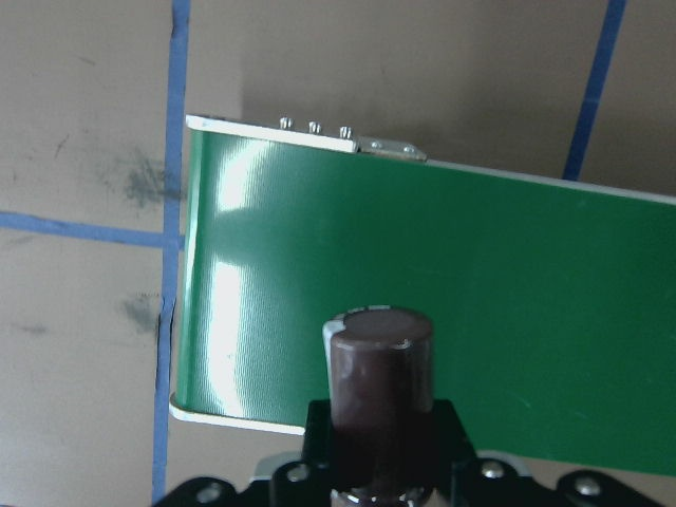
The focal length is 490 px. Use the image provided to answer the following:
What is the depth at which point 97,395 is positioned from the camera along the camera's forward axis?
13.80 inches

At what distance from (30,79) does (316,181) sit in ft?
0.641

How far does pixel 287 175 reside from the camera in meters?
0.233

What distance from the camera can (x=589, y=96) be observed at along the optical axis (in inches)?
11.26

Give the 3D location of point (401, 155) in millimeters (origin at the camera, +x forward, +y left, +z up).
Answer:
(232, -28, 46)

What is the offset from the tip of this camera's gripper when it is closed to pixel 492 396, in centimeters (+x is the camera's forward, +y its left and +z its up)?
(10.2, -6.9, -1.9)

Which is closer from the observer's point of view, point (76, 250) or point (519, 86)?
point (519, 86)

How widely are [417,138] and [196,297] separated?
157 millimetres

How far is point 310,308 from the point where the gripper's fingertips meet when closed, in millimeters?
100

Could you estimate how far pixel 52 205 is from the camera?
1.022ft

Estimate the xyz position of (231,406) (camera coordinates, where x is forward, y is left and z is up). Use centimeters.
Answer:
(26.6, 6.0, -8.4)

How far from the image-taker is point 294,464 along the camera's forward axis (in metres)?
0.114

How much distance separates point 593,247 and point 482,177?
6.7 centimetres

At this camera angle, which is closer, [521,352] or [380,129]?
[521,352]

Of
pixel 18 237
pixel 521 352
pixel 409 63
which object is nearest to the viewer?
pixel 521 352

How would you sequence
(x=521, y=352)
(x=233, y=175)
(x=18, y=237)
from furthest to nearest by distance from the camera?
1. (x=18, y=237)
2. (x=521, y=352)
3. (x=233, y=175)

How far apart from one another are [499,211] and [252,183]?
12.0cm

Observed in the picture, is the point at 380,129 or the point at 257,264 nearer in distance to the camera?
the point at 257,264

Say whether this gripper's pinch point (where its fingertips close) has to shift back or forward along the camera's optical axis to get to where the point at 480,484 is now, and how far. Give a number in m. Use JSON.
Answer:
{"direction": "back", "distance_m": 0.053}

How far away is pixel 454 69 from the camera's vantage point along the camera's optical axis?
28.3cm

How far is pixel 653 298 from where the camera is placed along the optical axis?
248mm

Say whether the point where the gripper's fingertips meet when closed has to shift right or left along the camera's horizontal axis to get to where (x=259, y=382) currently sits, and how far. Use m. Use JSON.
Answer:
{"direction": "left", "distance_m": 0.057}

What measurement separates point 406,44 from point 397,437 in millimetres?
227

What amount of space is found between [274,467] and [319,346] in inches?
5.43

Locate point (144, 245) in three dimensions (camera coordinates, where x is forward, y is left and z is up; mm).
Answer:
(318, 129, 5)

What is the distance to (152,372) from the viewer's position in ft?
1.129

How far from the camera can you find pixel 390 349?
0.412 feet
